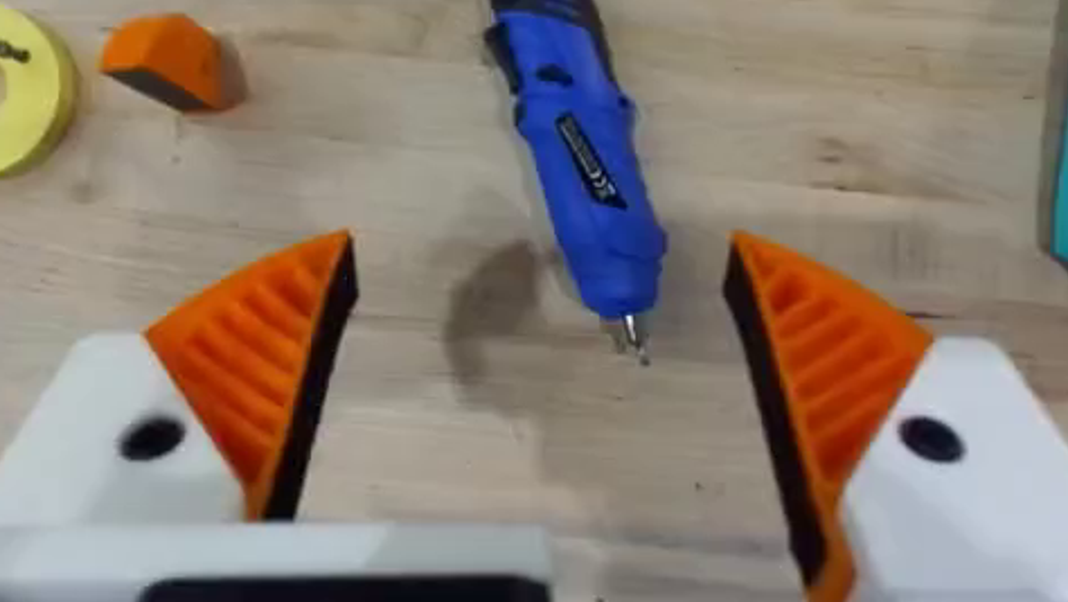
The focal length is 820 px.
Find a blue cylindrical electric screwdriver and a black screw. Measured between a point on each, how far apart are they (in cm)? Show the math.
Blue cylindrical electric screwdriver: pixel (546, 43), depth ≈ 38.1 cm
Black screw: pixel (5, 50), depth ≈ 39.5 cm
Offset across the image ≈ 25.9 cm
Depth offset = 39.5 - 38.1 = 1.4 cm
Straight-line distance = √(offset across the image² + depth offset²) = √(25.9² + 1.4²) = 25.9 cm
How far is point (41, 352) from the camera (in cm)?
40.9
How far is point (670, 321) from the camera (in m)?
0.405
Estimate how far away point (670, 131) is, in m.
0.415
